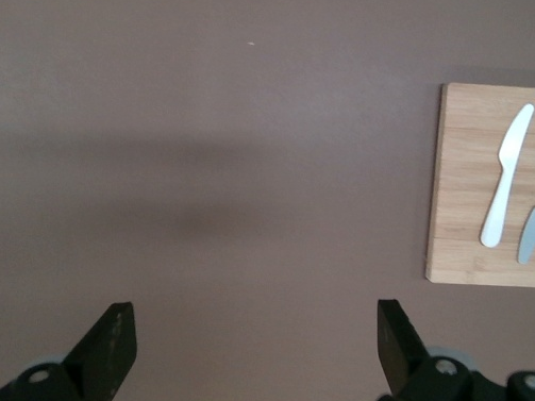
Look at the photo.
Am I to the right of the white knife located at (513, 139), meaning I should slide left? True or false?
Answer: False.
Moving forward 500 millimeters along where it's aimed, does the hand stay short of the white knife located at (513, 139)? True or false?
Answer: False.
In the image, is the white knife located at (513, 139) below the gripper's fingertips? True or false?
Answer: False.
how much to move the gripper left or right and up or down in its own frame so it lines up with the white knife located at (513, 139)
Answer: Right 281 millimeters / up 44 millimeters.
